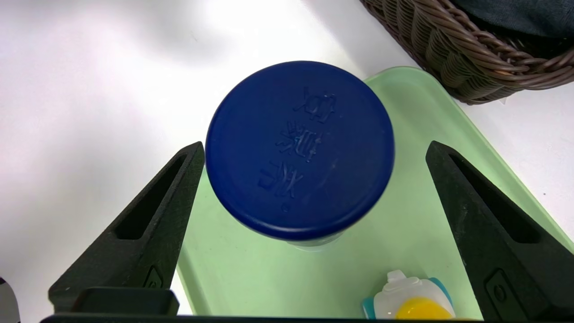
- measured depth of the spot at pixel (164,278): 3.2 inches.
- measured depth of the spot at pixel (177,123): 11.1 inches.
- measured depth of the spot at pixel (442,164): 4.1 inches.
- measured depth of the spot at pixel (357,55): 11.3 inches.
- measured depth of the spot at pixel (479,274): 3.2 inches.
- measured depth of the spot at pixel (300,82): 3.1 inches.
